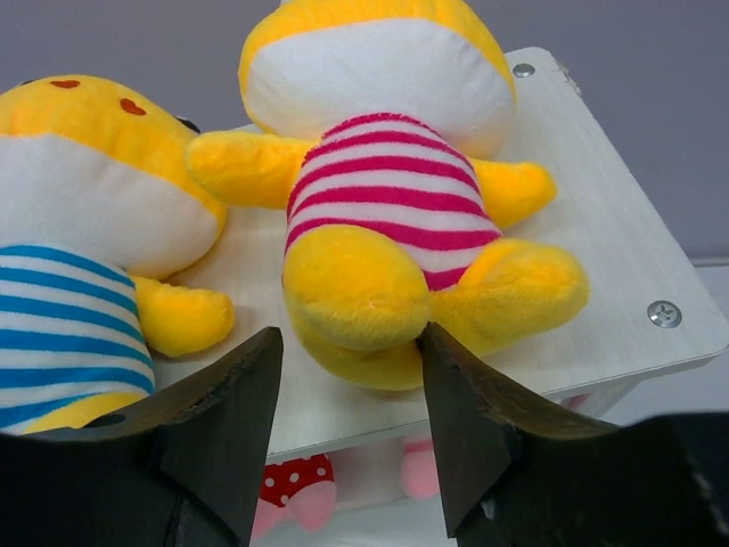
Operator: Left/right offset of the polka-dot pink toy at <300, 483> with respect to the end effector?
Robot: It's 2.0 inches to the left.
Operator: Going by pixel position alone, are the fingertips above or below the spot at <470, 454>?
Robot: In the image, the fingertips are above the spot at <470, 454>.
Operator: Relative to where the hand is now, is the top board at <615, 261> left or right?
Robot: Right.
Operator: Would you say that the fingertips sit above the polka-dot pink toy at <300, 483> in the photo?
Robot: Yes.
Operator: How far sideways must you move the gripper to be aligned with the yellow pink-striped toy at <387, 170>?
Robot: 0.5 inches to the right, approximately.
